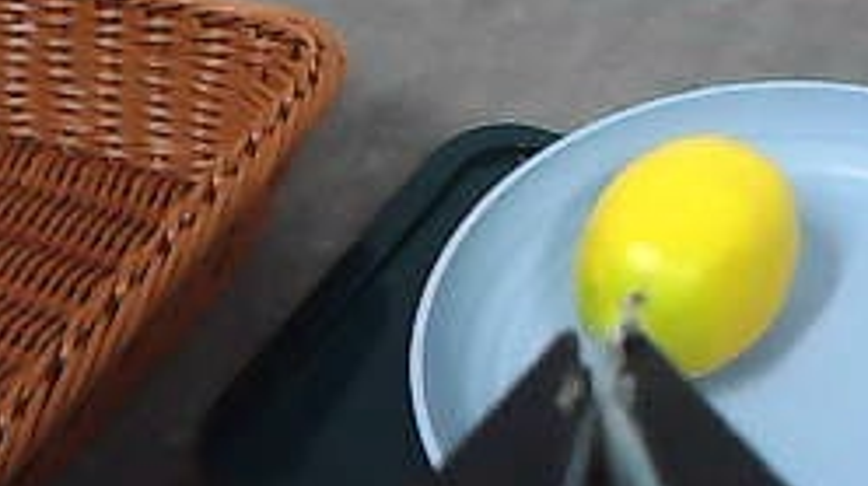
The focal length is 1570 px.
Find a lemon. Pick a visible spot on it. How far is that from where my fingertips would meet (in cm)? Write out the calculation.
Where the fingertips would meet: pixel (610, 447), depth: about 12.3 cm
Lemon: pixel (691, 232), depth: about 40.8 cm
Ahead = object depth - fingertip depth = 40.8 - 12.3 = 28.5 cm
Right of the fingertips: about 2.3 cm
Down from the fingertips: about 1.3 cm
Straight-line distance = sqrt(ahead^2 + right^2 + down^2) = sqrt(28.5^2 + 2.3^2 + 1.3^2) = 28.6 cm
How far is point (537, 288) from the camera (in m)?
0.46
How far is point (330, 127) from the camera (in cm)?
54.7
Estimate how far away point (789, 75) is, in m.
0.55
